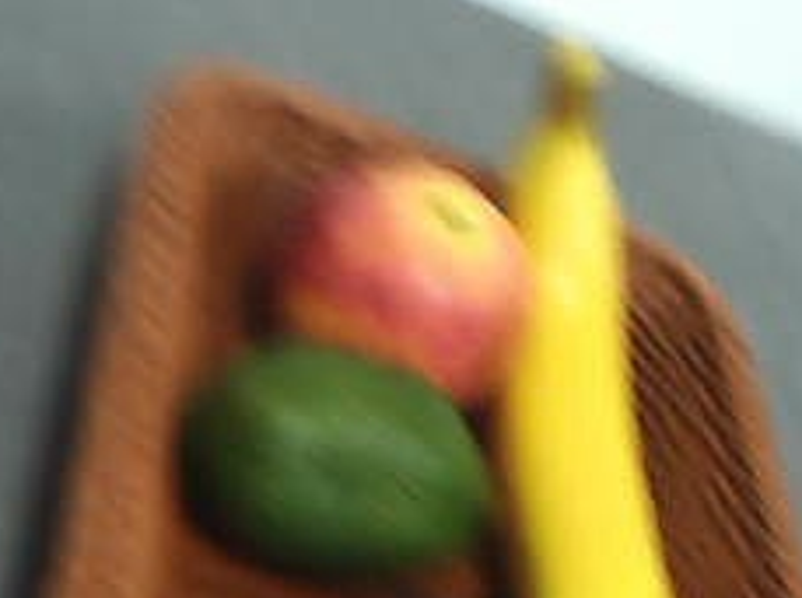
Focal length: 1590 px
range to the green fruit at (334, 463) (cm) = 37.2
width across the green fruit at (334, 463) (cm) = 5.3
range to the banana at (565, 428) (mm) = 431
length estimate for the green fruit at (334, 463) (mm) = 78
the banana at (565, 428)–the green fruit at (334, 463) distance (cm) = 8.9
